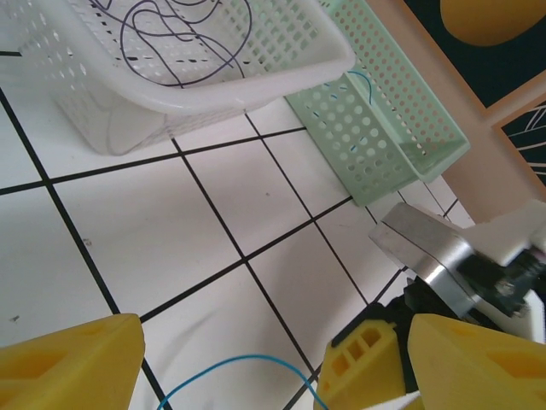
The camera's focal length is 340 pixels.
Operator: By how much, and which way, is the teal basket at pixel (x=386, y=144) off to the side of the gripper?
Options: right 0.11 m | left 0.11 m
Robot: right 0.11 m
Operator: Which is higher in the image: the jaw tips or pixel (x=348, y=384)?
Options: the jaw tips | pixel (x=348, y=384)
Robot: the jaw tips
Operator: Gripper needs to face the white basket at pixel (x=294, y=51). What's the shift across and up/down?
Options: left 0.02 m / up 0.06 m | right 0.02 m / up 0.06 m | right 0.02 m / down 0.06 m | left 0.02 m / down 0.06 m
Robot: right 0.02 m / up 0.06 m
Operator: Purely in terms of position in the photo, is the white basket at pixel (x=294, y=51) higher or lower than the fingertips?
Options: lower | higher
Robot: higher
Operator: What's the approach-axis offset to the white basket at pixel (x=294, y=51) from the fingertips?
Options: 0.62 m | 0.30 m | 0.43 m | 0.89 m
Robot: 0.30 m
